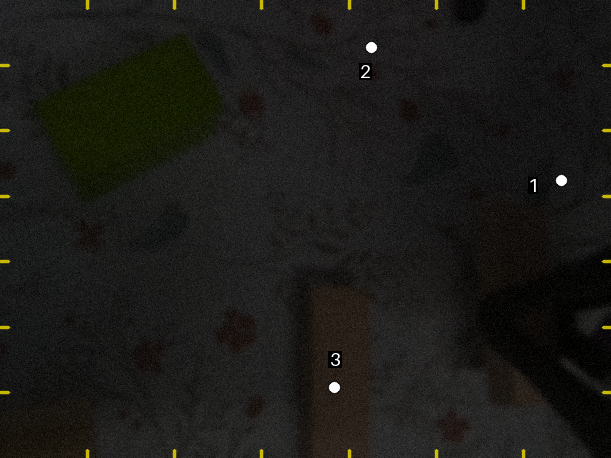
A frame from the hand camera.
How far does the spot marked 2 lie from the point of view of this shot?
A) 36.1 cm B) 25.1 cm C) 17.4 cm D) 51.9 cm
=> B)
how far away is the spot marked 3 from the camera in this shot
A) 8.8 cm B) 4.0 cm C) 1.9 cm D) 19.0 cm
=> D)
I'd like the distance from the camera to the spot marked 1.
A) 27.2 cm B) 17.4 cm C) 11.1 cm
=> A)
